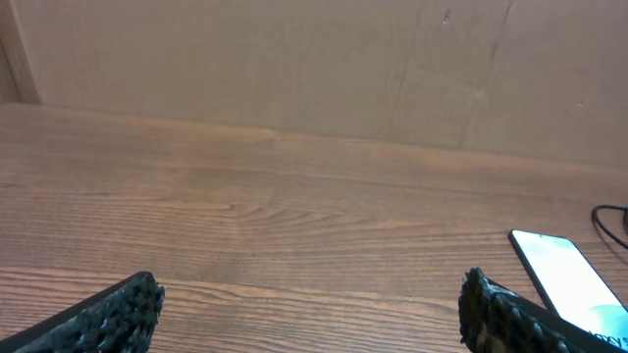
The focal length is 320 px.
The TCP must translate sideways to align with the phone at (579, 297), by 26.6 cm to the right.
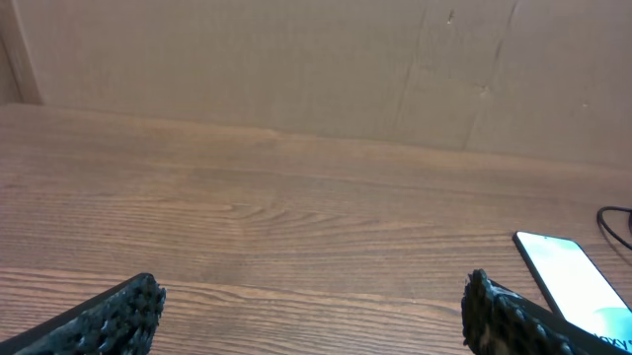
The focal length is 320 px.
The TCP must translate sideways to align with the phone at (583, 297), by 26.8 cm to the right.
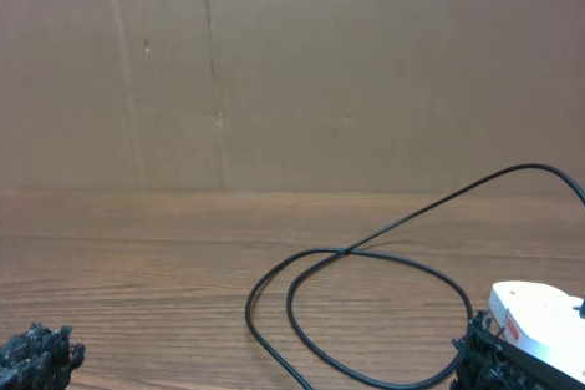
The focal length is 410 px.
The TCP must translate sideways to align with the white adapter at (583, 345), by 20.3 cm to the right.
